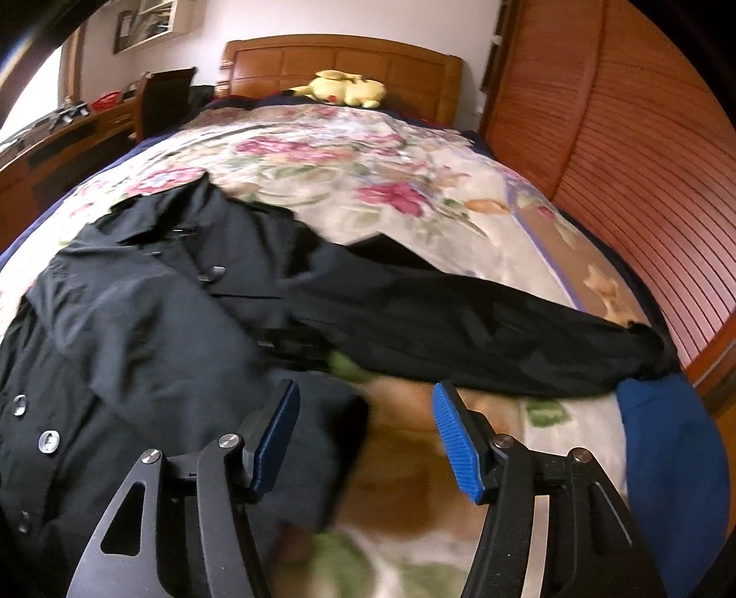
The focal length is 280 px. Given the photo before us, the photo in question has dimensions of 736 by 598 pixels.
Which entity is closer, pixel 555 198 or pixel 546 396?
pixel 546 396

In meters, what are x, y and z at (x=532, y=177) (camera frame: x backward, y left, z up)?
(-0.782, -0.578, 0.476)

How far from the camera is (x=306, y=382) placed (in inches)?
6.79

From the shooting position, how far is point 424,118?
129.1cm

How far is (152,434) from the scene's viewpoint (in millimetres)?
141

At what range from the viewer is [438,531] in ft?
0.447

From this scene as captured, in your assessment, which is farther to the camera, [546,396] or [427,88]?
[427,88]

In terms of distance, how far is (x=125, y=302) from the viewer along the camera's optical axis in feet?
0.687

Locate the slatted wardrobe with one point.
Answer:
(644, 193)

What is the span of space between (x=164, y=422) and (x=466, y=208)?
0.526 metres

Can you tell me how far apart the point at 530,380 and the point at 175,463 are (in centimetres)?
24.4

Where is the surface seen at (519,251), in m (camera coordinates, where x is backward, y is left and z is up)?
(-0.371, -0.227, 0.093)

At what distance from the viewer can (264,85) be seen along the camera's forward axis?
3.739 feet

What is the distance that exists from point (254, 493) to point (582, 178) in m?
0.885

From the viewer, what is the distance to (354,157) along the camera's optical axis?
2.059 ft

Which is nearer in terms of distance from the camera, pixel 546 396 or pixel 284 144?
pixel 546 396

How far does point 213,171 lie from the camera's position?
0.490 m

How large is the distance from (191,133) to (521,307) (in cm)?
124.7
